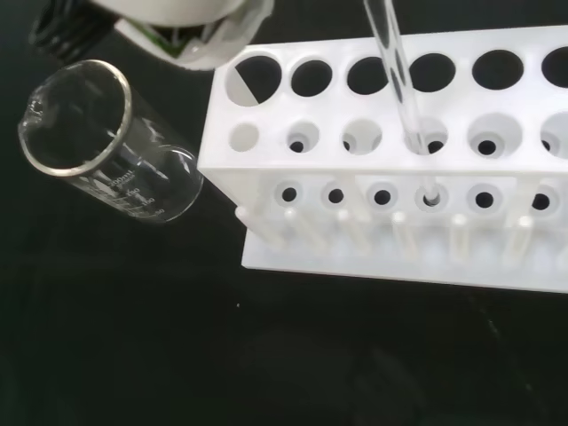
camera range to point x=458, y=292: 30.0cm
camera range to point x=76, y=382: 34.5cm
camera range to point x=254, y=201: 32.9cm
camera range to point x=505, y=390: 27.9cm
camera range to point x=505, y=214: 30.0cm
camera range to point x=233, y=130: 27.1cm
